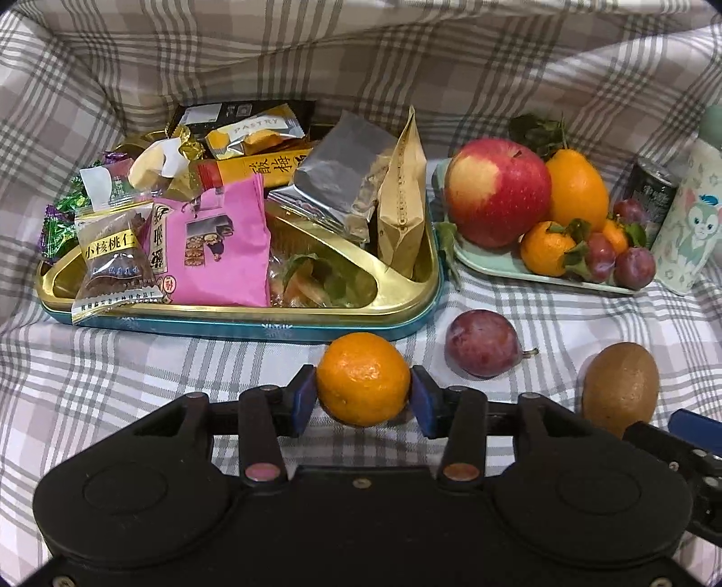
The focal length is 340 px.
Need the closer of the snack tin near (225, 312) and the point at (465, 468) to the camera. The point at (465, 468).
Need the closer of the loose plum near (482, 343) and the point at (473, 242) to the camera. The loose plum near (482, 343).
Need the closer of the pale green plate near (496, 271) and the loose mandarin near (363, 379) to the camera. The loose mandarin.
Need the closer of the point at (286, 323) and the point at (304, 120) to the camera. The point at (286, 323).
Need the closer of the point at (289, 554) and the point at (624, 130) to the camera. The point at (289, 554).
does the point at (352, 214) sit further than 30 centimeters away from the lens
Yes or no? No.
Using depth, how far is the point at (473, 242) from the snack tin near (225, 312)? 16.9 centimeters.
